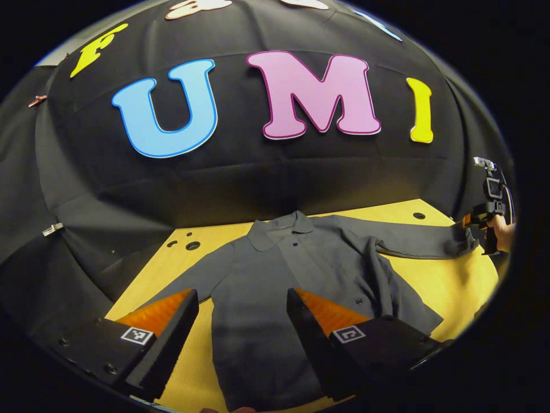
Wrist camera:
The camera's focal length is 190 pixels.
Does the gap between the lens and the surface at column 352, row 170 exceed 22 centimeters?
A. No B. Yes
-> B
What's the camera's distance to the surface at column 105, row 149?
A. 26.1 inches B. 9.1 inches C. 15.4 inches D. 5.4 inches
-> C
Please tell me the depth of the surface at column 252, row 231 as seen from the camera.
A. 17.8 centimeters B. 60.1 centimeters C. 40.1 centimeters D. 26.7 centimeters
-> B
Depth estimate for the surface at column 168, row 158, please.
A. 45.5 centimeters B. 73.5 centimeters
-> A
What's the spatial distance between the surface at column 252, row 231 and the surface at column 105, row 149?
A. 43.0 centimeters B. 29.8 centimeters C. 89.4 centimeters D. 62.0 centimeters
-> D
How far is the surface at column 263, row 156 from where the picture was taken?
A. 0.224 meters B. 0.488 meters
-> B
